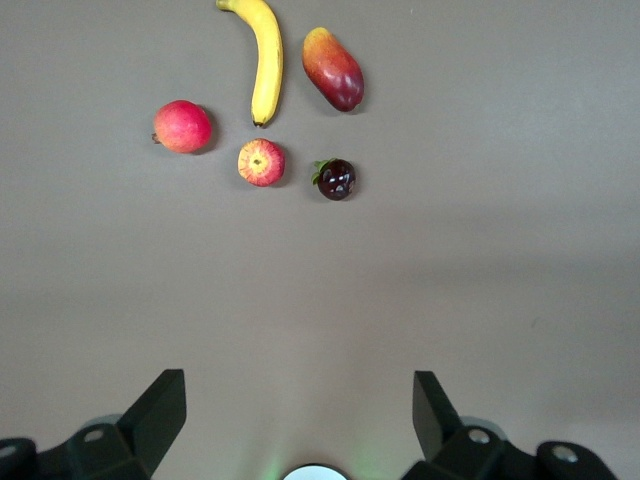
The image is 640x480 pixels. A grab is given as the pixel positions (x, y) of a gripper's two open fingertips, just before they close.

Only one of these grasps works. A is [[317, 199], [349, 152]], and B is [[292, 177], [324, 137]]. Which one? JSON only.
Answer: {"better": "A", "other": "misses"}

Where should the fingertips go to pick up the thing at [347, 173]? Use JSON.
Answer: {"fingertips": [[313, 161], [357, 194]]}

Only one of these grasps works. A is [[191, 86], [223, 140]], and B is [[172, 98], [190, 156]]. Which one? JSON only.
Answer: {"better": "B", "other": "slips"}

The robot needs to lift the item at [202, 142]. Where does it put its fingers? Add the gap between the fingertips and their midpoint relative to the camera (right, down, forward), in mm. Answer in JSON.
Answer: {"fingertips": [[179, 157], [189, 96]], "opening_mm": 90, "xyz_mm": [-206, -174, 575]}

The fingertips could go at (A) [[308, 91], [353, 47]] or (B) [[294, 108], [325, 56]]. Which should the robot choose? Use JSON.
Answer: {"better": "A", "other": "finger_hits_object"}

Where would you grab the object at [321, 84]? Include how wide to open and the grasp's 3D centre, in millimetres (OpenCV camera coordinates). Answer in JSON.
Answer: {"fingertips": [[311, 93], [354, 50]], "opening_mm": 86, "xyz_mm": [14, -250, 560]}

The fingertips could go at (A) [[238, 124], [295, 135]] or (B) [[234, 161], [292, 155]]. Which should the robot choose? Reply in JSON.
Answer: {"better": "B", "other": "misses"}

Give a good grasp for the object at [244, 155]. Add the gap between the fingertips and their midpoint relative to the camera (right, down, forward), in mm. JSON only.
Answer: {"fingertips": [[264, 133], [264, 192]], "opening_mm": 87, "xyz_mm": [-89, -122, 583]}

